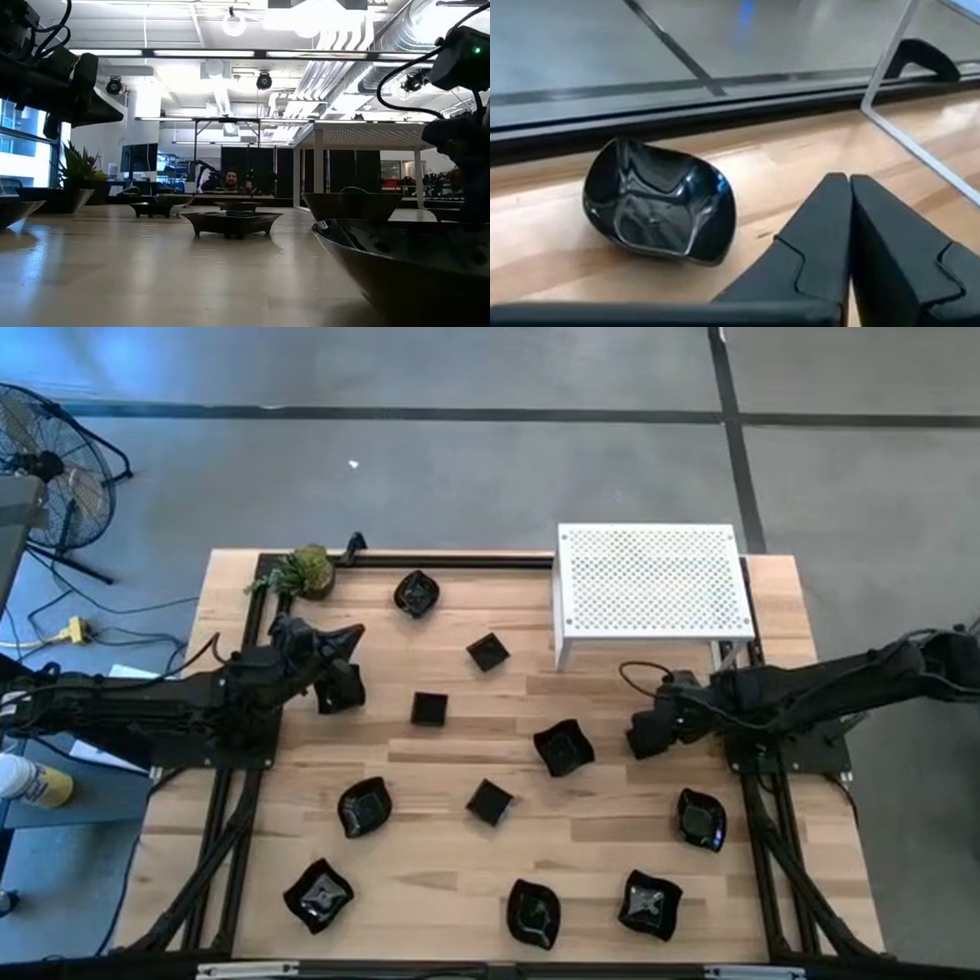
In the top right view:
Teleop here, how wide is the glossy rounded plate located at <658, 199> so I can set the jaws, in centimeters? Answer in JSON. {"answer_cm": 8.6}
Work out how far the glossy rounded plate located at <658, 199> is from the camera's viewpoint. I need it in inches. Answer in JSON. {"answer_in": 11.8}
